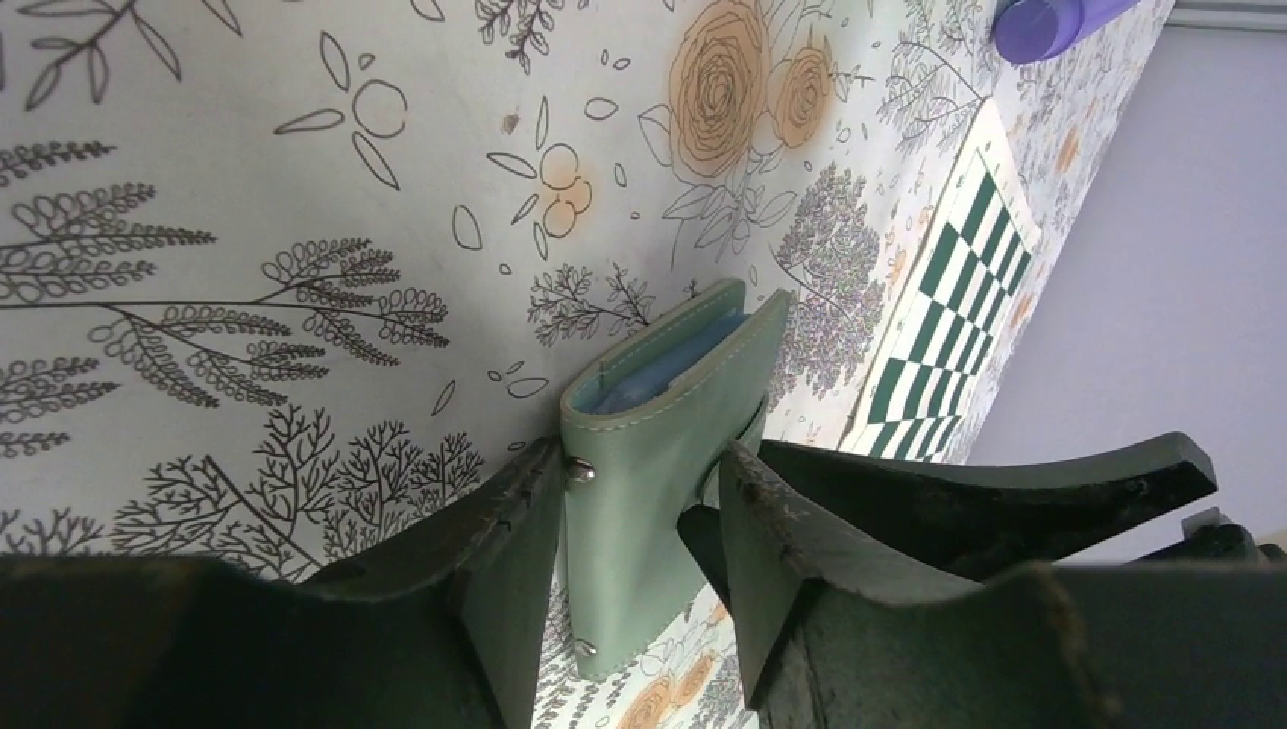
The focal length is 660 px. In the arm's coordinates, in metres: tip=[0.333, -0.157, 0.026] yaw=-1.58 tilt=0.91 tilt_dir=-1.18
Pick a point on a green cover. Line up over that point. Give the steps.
Green cover: pixel (650, 447)
Going straight down, the gripper lands at: (637, 453)
Gap right in the image ≈ 0.001 m
Gap up in the image ≈ 0.002 m
Image right, in the arm's axes = (cos(yaw), sin(yaw)) = (cos(-1.58), sin(-1.58)) = (-0.009, -1.000)
Image up, in the arm's axes = (-sin(yaw), cos(yaw)) = (1.000, -0.009)
Move = gap right × image right + gap up × image up = 0.001 × (-0.009, -1.000) + 0.002 × (1.000, -0.009) = (0.002, -0.001) m
Target = tip + move = (0.333, -0.157) + (0.002, -0.001) = (0.335, -0.158) m
Distance to move = √(0.002² + (-0.001)²) = 0.002 m
Lined up to begin with (within 0.02 m)? 0.002 < 0.02, so yes
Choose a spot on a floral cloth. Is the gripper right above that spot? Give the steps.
Floral cloth: pixel (360, 204)
Going straight down, the gripper lands at: (637, 453)
Gap right in the image ≈ -0.044 m
Gap up in the image ≈ 0.066 m
Image right, in the arm's axes = (cos(yaw), sin(yaw)) = (cos(-1.58), sin(-1.58)) = (-0.009, -1.000)
Image up, in the arm's axes = (-sin(yaw), cos(yaw)) = (1.000, -0.009)
Move = gap right × image right + gap up × image up = -0.044 × (-0.009, -1.000) + 0.066 × (1.000, -0.009) = (0.066, 0.043) m
Target = tip + move = (0.333, -0.157) + (0.066, 0.043) = (0.399, -0.114) m
Distance to move = √(0.066² + 0.043²) = 0.079 m
Lined up (within 0.02 m)? 0.079 ≥ 0.02, so no
